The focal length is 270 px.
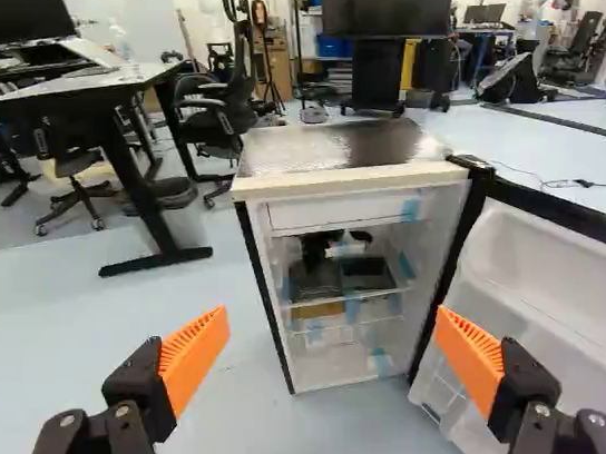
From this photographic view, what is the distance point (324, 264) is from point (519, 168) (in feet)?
8.44

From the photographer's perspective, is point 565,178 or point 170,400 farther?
point 565,178

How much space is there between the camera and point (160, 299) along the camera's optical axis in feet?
4.26

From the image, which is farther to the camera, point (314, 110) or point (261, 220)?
point (314, 110)

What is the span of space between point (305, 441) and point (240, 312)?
0.59m

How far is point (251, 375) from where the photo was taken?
37.27 inches

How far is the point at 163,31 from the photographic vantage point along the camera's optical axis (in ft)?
12.12

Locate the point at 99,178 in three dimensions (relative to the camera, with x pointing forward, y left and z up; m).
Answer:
(2.354, 1.609, 0.376)

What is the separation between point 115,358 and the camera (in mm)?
1051

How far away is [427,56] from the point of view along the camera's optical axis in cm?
379.9

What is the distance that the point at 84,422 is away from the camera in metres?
0.10

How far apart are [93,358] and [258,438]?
0.74 m

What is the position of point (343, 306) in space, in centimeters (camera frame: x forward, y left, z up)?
(82.3, -13.1, -25.6)

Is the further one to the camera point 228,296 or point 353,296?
point 228,296

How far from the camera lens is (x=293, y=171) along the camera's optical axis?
1.675 feet

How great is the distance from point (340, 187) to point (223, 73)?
3.19m

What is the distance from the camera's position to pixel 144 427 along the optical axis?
9.6 centimetres

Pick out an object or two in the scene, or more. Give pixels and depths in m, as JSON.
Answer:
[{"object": "door", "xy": [568, 297], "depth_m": 0.374}, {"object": "small fridge", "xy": [329, 179], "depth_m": 0.471}]
